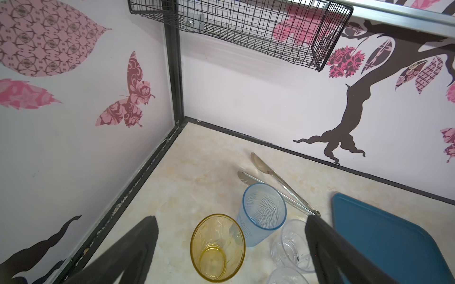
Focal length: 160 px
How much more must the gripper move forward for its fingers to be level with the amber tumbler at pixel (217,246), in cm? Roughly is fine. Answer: 14 cm
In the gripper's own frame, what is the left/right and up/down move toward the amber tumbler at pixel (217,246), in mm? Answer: left 26 mm, down 265 mm
